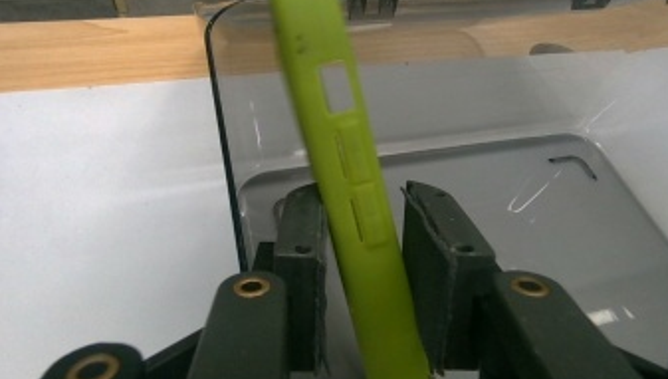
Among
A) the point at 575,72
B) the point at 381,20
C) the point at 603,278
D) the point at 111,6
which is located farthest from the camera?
the point at 111,6

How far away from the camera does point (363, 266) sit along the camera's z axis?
0.095 m

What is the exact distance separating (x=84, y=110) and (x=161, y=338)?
0.142m

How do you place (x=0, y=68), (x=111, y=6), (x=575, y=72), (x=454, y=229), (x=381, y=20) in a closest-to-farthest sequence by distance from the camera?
(x=454, y=229), (x=381, y=20), (x=0, y=68), (x=575, y=72), (x=111, y=6)

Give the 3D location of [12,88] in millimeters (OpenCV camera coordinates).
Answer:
(-205, -65, 267)

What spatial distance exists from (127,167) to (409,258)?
0.573 ft

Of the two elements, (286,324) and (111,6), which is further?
(111,6)

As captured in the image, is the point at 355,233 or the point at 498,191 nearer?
the point at 355,233

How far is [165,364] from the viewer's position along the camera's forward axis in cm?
6.4

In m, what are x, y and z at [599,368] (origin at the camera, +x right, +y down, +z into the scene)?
(0.033, 0.022, 0.054)

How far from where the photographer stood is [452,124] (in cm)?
26.0

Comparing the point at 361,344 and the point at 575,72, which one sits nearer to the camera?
the point at 361,344

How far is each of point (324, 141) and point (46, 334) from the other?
0.504 ft

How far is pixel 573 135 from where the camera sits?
0.274 m

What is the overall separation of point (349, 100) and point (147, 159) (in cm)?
16.6

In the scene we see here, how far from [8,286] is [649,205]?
0.328 m

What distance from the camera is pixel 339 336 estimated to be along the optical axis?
0.597ft

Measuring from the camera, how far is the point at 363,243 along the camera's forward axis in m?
0.094

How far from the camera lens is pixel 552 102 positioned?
0.288 metres

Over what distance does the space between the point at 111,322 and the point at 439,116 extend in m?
0.202

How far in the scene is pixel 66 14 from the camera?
1.207 m

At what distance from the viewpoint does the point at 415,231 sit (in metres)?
0.095

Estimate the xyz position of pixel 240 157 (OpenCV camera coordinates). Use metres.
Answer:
(-0.051, -0.017, 0.233)
